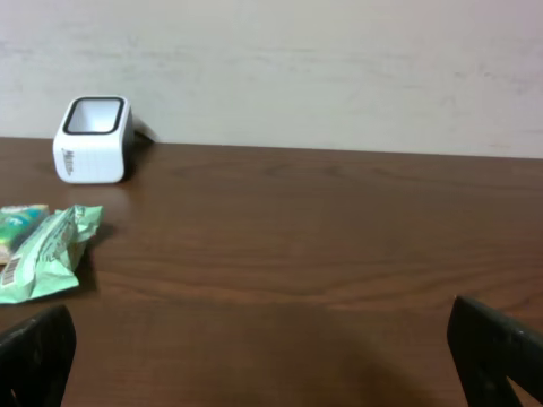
[INFO] physical length of the green packet @ <37, 273>: 106 millimeters
